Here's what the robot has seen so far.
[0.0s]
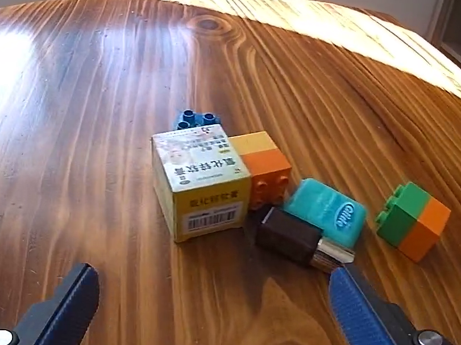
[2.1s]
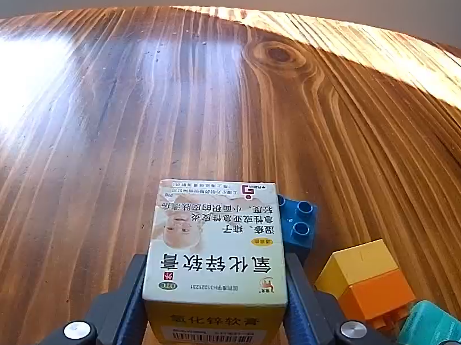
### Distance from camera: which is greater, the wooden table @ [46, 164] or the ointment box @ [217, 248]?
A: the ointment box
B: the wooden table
B

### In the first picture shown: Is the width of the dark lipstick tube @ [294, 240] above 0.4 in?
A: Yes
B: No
A

